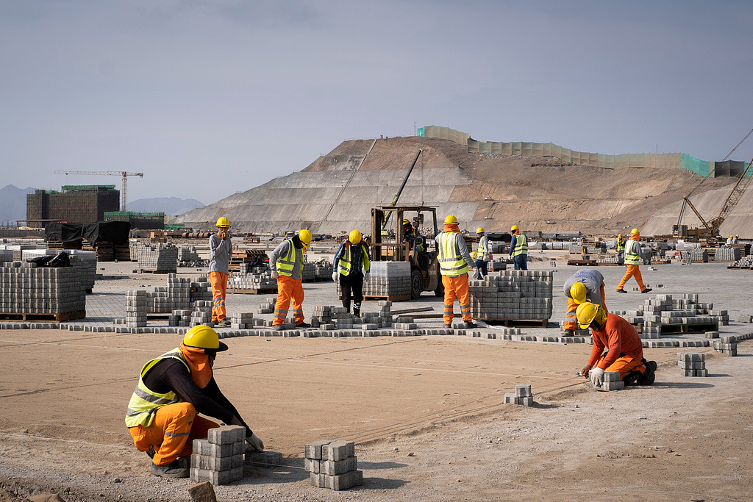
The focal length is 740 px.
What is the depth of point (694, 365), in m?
8.781
